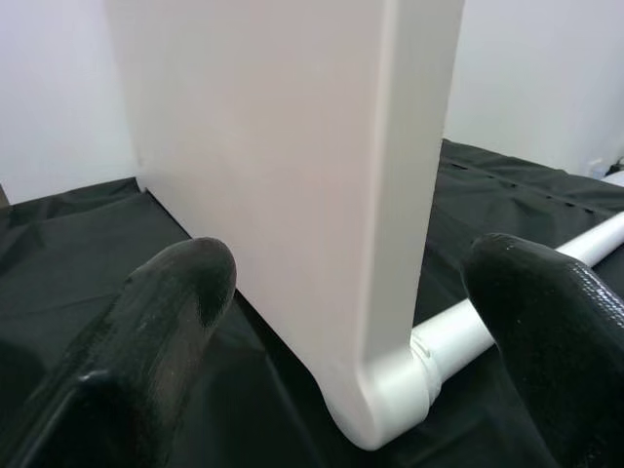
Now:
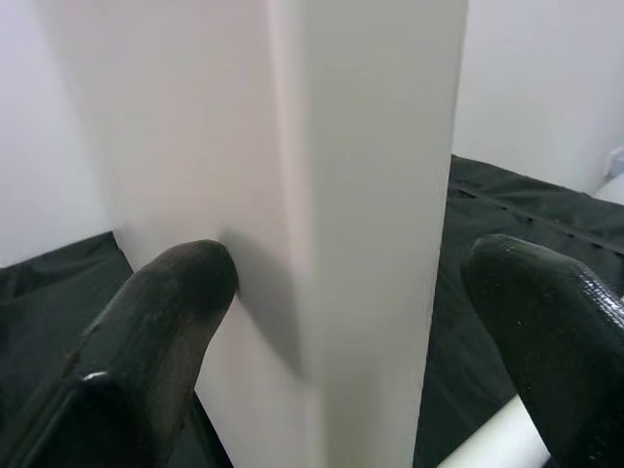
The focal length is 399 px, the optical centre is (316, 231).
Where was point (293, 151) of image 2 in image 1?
out of view
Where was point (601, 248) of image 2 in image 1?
[574, 206]
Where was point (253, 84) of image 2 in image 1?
out of view
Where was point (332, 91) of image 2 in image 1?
out of view
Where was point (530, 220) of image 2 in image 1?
[514, 186]
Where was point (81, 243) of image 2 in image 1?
[105, 184]
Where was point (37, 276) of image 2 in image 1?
[66, 205]
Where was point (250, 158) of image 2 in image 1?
out of view
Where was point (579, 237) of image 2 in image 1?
[556, 197]
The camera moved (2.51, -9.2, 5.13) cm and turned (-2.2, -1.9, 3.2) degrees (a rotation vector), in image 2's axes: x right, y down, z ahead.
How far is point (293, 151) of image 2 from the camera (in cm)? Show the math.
Same point in image 1: out of view, so can't triangulate
Depth by eye ≈ 6.5 cm
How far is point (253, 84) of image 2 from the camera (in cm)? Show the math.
Same point in image 1: out of view, so can't triangulate
Depth by eye ≈ 6.7 cm
